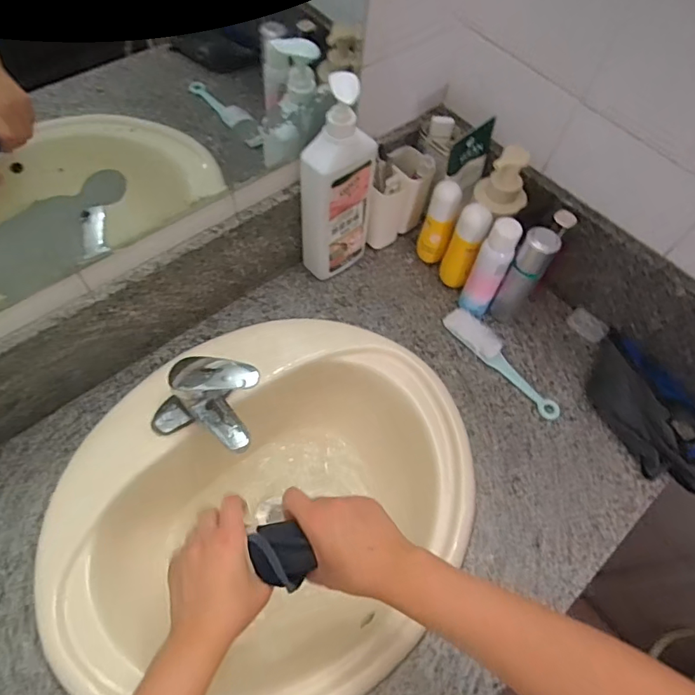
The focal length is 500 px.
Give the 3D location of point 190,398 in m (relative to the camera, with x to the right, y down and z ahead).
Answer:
(-0.190, 0.061, 0.601)

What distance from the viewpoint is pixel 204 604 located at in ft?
1.324

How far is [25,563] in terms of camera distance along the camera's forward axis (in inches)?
22.17

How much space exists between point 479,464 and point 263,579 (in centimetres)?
32.5

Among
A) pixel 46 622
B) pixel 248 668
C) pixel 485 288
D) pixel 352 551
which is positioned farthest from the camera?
pixel 485 288

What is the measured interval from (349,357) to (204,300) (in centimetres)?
22.0

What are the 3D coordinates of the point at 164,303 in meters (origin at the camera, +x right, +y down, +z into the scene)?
(-0.240, -0.058, 0.649)

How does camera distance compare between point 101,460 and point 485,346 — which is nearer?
point 101,460

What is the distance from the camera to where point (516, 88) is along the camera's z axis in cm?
69.5

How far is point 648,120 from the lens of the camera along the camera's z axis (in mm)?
581

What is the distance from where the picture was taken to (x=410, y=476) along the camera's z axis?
74.0cm

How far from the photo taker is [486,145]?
735mm

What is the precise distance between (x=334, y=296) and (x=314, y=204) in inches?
6.48

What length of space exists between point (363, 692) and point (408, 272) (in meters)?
0.565

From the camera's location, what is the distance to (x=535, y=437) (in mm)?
672

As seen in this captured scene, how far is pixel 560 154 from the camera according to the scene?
687 millimetres

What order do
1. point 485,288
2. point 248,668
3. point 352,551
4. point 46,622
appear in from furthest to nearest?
1. point 485,288
2. point 248,668
3. point 46,622
4. point 352,551

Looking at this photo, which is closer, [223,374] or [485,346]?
[223,374]

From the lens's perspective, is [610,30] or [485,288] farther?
[485,288]

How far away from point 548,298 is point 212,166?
2.019 feet

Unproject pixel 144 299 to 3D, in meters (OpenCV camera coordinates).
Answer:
(-0.253, -0.060, 0.620)

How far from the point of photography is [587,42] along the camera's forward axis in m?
0.580

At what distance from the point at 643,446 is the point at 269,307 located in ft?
1.815
